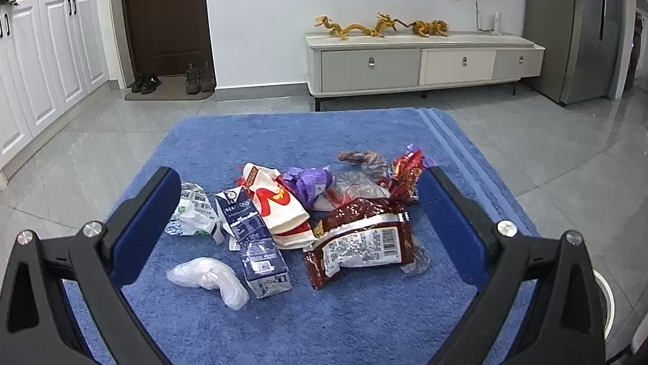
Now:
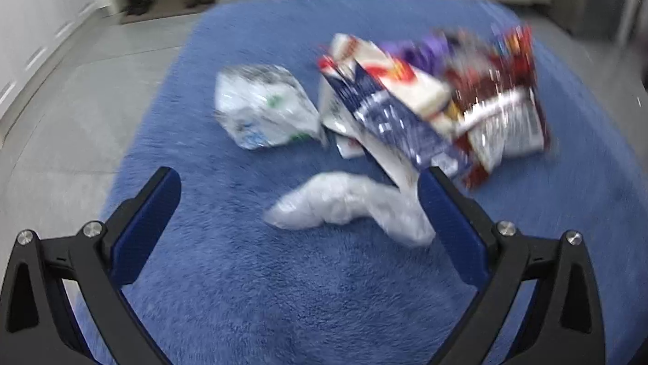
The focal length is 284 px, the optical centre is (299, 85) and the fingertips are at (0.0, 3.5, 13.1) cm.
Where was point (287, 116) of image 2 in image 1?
[191, 220]
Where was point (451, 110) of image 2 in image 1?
[318, 228]
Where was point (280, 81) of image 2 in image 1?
[193, 196]
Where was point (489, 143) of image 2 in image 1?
[332, 256]
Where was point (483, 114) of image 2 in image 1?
[335, 234]
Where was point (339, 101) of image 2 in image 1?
[224, 215]
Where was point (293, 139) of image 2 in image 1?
[198, 234]
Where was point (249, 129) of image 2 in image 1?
[173, 223]
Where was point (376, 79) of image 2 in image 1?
[256, 202]
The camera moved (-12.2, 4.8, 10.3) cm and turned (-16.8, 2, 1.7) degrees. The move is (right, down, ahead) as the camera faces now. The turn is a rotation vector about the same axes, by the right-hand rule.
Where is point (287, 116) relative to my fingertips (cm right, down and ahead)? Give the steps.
In image 1: (191, 220)
Lens distortion: too large to triangulate
Depth by eye ≈ 20.5 cm
Right of the camera = (x − centre x) × depth ÷ focal length = (287 − 299) × 20.5 ÷ 284 = -0.9 cm
Down from the camera = (y − centre y) × depth ÷ focal length = (116 − 85) × 20.5 ÷ 284 = 2.2 cm
Offset = (right, down, depth) − fingertips = (-0.9, 2.2, 20.5) − (0.0, 3.5, 13.1) = (-0.9, -1.3, 7.4) cm
Would closing now pinch that exact spot? no
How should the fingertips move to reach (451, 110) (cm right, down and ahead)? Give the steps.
In image 1: (318, 228)
Lens distortion: too large to triangulate
Depth by eye ≈ 22.9 cm
Right of the camera ≈ 13.7 cm
Down from the camera ≈ 2.3 cm
Offset = (right, down, depth) − fingertips = (13.7, 2.3, 22.9) − (0.0, 3.5, 13.1) = (13.7, -1.2, 9.8) cm
Would closing now pinch that exact spot? no
